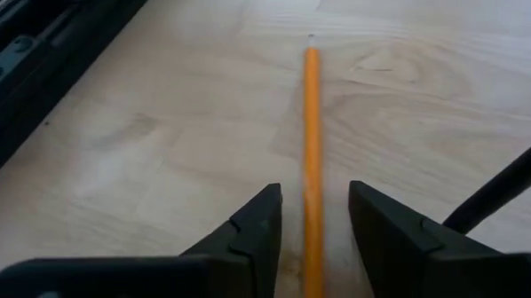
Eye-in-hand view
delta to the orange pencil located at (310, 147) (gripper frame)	0.0 centimeters left, 1.2 centimeters up, 1.5 centimeters forward.
